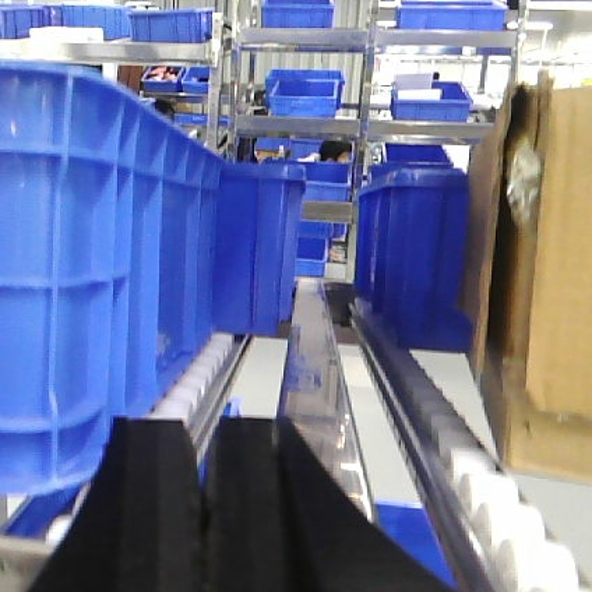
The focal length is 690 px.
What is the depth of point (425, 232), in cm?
67.2
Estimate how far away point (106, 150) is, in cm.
30.6
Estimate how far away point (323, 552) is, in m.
0.08
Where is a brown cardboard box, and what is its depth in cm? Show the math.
Pixel: (556, 282)
Endpoints: (555, 91), (555, 474)
Span in pixels = 474 - 91 = 383 px
Real span ≈ 19.5 cm
Distance from the camera = focal length × real span / span in pixels = 690 × 19.5 / 383 = 35.1 cm
